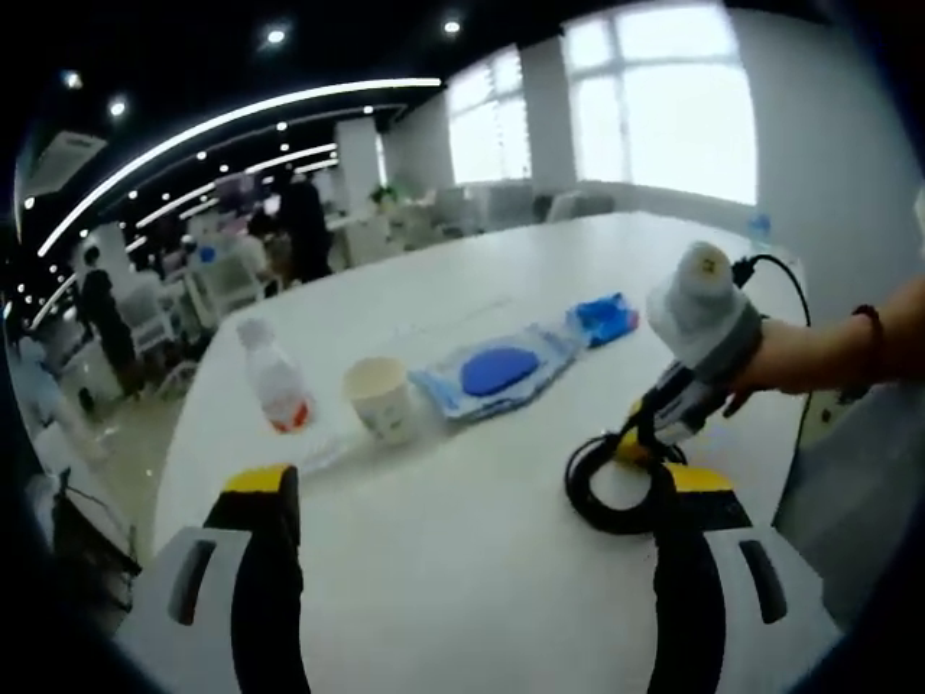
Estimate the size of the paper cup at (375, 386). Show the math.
Actual size ≈ 8.9 cm
Opposite edges: (371, 357), (384, 442)
Size in pixels = √((384 − 371)² + (442 − 357)²) = 86 px
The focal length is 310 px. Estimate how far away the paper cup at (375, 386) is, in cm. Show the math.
Depth = focal length × actual size ÷ size in pixels = 310 × 8.9 ÷ 86 = 32.1 cm
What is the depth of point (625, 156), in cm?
205.9
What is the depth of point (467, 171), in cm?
396.8
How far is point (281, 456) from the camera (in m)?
0.29
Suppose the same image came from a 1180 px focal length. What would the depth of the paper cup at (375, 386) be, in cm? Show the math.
Depth = focal length × actual size ÷ size in pixels = 1180 × 8.9 ÷ 86 = 122.1 cm
